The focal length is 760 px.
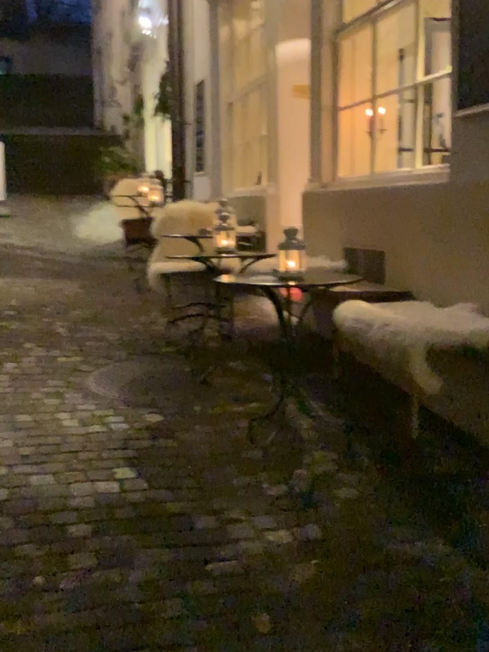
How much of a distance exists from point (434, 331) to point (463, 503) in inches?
25.4

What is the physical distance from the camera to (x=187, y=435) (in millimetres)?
3444

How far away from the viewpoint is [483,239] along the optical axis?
317cm

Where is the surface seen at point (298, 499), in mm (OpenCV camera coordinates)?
(197, 639, 2862)

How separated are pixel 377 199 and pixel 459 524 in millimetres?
2027

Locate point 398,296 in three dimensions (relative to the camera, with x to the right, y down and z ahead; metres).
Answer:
(0.80, -0.16, 3.98)

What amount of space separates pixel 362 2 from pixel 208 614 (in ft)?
12.4

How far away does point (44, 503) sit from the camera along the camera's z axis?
8.90 ft

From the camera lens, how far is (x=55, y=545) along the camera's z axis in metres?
2.44

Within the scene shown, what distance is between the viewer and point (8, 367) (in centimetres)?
421

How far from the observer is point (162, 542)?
2.53m

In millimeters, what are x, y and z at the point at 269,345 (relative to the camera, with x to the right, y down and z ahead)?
(157, 123, 4775)

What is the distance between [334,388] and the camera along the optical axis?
3.96 meters

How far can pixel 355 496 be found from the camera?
2.87 meters

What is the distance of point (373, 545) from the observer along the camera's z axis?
8.33 ft

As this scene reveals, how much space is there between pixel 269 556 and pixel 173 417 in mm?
1274
